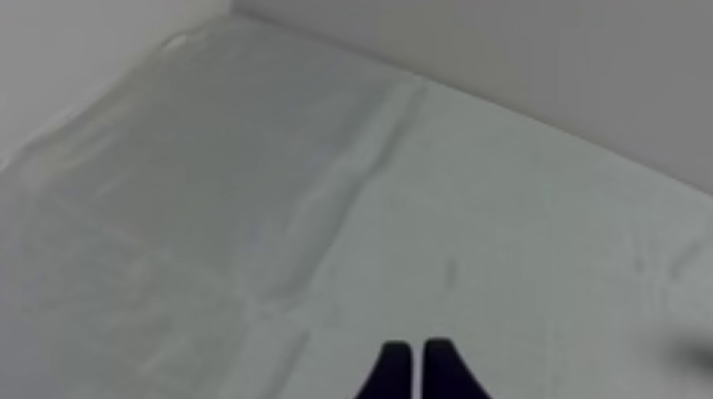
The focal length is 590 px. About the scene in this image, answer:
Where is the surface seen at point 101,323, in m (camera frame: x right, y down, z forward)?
(-0.153, 0.072, 0.322)

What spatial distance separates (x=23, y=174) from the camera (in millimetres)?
406

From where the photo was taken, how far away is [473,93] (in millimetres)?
637

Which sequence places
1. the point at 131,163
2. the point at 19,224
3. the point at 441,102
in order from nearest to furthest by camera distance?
1. the point at 19,224
2. the point at 131,163
3. the point at 441,102

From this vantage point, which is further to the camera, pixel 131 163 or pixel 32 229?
pixel 131 163

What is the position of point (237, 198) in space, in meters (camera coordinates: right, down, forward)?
(-0.088, -0.001, 0.433)

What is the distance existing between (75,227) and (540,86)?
1.583 feet

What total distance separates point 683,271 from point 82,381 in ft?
1.58

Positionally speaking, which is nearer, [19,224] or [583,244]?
[19,224]

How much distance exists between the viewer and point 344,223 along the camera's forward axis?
0.43 metres

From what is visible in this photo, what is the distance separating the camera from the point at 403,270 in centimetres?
40.5

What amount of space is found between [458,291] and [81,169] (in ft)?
0.99

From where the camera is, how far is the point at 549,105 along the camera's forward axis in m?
0.62

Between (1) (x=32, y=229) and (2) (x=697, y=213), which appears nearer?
(1) (x=32, y=229)

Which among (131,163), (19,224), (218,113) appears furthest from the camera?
(218,113)

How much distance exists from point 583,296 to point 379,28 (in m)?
0.38

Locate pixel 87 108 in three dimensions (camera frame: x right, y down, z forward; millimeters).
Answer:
(-240, -81, 480)

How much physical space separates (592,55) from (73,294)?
1.760 feet

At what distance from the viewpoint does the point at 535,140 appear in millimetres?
591

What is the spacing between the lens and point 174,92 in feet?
1.74

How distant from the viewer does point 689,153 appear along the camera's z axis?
0.59 meters

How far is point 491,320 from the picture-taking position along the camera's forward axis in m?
0.38

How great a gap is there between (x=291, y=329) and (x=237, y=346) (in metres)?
0.04
